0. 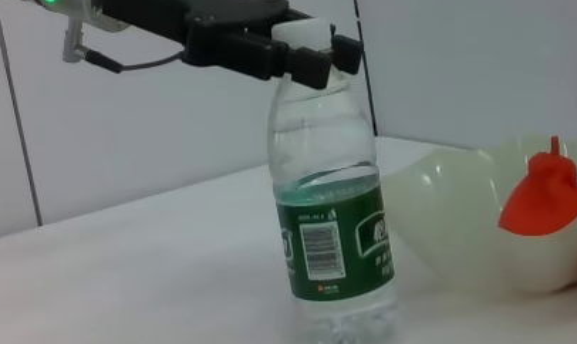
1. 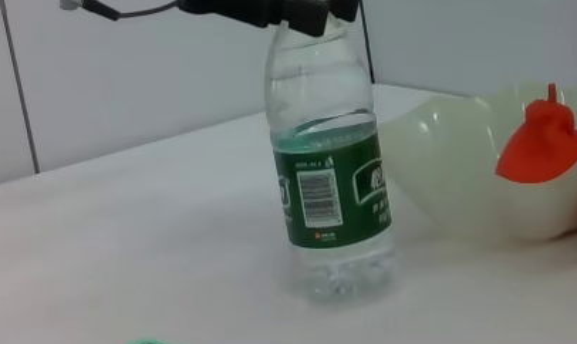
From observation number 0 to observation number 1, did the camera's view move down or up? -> Down
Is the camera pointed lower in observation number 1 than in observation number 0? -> Yes
